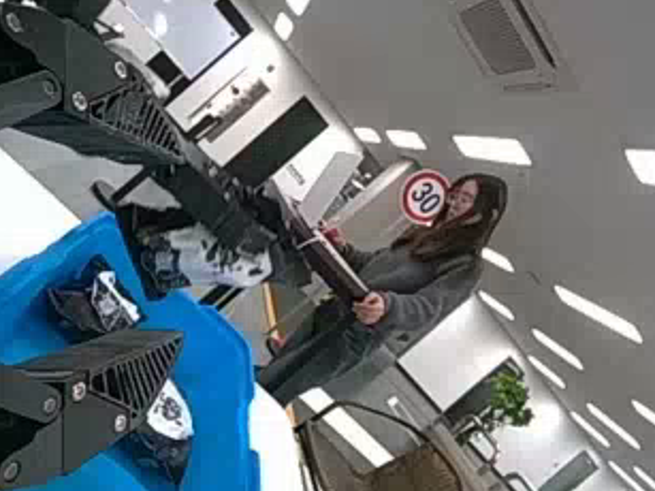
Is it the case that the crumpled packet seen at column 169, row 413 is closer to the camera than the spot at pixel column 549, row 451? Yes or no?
Yes

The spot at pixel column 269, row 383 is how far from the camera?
1.46 metres

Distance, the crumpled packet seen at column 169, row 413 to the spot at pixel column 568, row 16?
2.97 metres

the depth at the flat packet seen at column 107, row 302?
0.42 metres

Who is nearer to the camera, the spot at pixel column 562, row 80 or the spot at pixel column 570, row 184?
The spot at pixel column 562, row 80

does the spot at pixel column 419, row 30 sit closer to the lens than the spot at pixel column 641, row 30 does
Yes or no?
No

